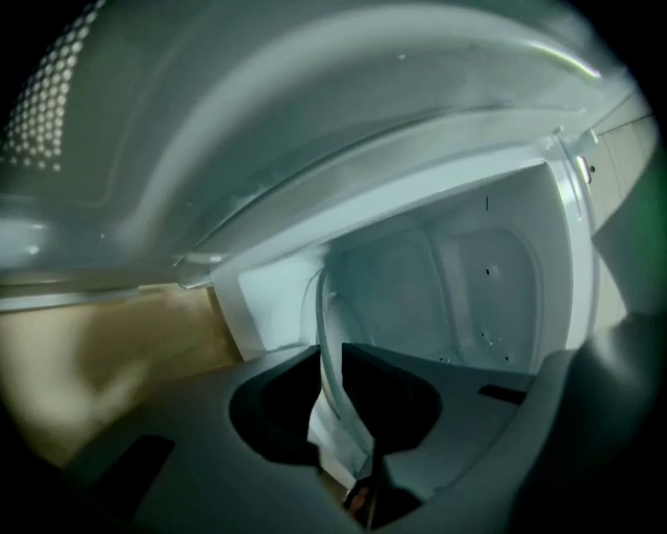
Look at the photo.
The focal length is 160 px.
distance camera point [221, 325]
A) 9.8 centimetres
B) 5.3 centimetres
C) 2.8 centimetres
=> A
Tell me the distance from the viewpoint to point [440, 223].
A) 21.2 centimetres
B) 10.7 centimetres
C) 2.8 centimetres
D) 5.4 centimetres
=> A
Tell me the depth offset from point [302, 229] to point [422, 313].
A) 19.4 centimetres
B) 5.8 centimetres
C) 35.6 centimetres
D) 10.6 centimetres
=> A
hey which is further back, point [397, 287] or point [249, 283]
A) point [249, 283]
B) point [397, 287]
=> B
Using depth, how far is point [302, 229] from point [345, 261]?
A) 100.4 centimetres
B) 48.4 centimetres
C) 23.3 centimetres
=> C
